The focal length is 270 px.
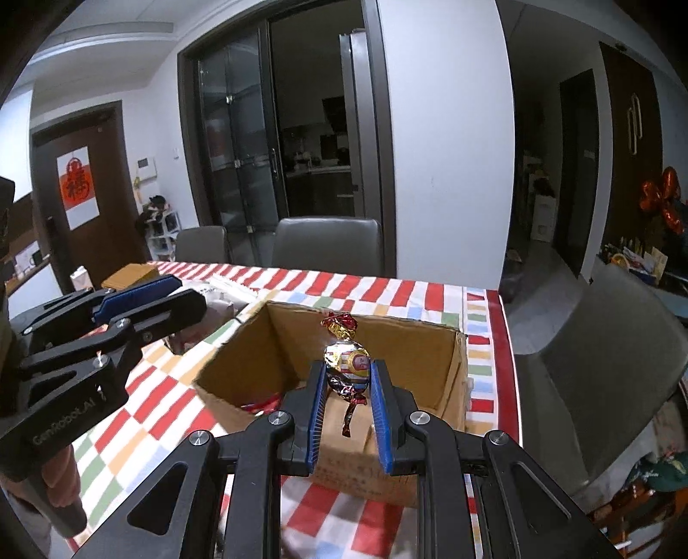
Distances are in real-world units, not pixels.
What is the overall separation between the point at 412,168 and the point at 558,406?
1.16 m

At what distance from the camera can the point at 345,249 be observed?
78.3 cm

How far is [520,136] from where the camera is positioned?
265.3 cm

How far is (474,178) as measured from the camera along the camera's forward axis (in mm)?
1070

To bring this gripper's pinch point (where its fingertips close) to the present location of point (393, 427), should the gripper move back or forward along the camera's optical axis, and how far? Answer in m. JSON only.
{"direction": "back", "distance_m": 0.055}

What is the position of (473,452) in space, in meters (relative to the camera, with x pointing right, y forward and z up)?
(0.037, 0.063, -0.047)

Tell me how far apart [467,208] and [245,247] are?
5.349 ft

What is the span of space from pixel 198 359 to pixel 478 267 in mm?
1336

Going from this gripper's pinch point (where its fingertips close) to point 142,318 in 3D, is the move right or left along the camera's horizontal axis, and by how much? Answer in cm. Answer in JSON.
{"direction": "left", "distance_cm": 9.5}

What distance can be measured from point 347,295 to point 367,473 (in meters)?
0.46

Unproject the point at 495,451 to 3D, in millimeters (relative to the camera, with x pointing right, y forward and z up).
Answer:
(42, 58, -45)

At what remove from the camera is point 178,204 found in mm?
1849

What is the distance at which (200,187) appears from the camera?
1.75 m

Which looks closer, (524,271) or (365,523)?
(365,523)

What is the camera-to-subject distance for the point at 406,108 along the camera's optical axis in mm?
998

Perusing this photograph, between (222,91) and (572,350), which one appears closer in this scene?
(572,350)

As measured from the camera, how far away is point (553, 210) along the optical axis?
7.872 feet

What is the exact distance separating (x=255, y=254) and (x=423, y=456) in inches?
83.20

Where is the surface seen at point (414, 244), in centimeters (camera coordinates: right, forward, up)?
(35.7, 137.4, 27.5)

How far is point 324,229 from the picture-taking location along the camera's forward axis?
803 millimetres

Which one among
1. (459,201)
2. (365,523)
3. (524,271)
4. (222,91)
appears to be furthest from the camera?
(524,271)

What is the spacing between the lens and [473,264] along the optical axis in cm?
130.3

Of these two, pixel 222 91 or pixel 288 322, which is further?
pixel 222 91

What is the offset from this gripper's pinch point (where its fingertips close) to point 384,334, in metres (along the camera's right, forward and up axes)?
(0.037, 0.149, -0.004)

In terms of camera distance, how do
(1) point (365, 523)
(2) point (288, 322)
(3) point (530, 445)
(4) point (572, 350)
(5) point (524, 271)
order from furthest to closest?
(5) point (524, 271) > (4) point (572, 350) > (3) point (530, 445) > (2) point (288, 322) > (1) point (365, 523)

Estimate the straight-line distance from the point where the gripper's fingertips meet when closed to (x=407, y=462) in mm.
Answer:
68

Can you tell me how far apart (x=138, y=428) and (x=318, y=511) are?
1.084ft
